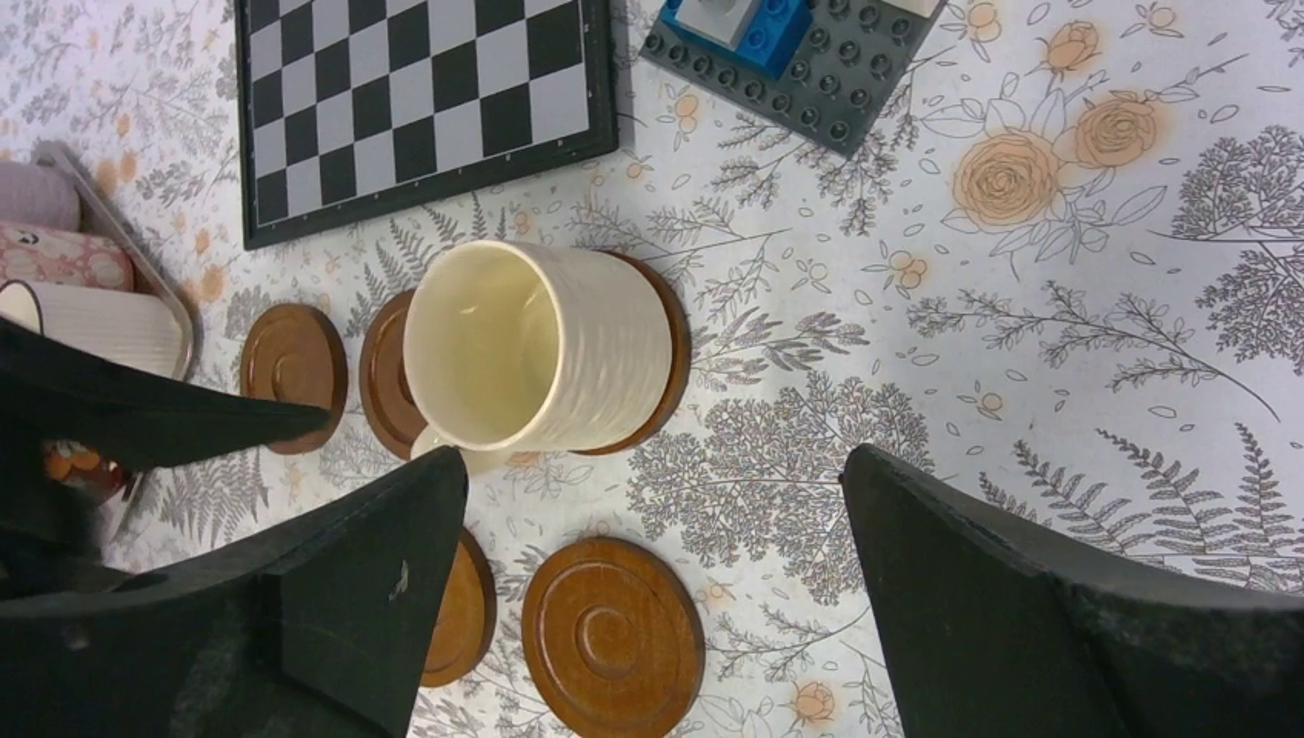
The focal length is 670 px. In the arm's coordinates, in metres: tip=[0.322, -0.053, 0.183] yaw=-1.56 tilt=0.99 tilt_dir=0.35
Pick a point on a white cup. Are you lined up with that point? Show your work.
White cup: pixel (535, 334)
Spot straight below the gripper: (836, 425)
Error right in the picture ≈ -0.154 m
Error up in the picture ≈ 0.048 m
Picture right, in the arm's axes = (cos(yaw), sin(yaw)) = (cos(-1.56), sin(-1.56)) = (0.011, -1.000)
Picture up, in the arm's axes = (-sin(yaw), cos(yaw)) = (1.000, 0.011)
Move = error right · picture right + error up · picture up = -0.154 · (0.011, -1.000) + 0.048 · (1.000, 0.011) = (0.046, 0.155) m
Goal = tip + move = (0.322, -0.053) + (0.046, 0.155) = (0.368, 0.102) m
Length of the move = √(0.046² + 0.155²) = 0.162 m
Lined up (within 0.02 m)? 0.162 ≥ 0.02, so no
